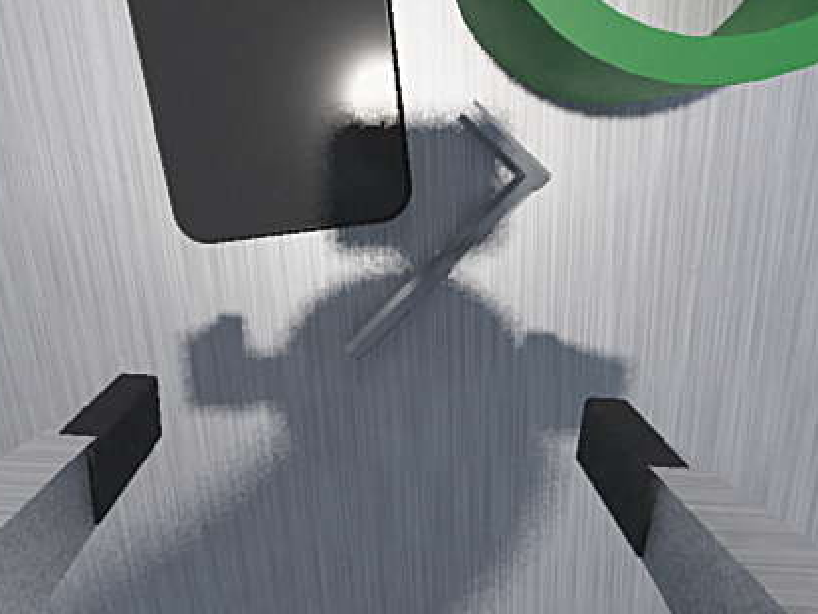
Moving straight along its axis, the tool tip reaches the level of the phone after 5.2 cm.
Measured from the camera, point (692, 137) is 13.8 cm away.
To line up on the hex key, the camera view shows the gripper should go up.
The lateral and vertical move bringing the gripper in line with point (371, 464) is 0.1 cm to the right and 5.4 cm down.
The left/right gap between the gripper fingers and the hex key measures 2.9 cm to the right.
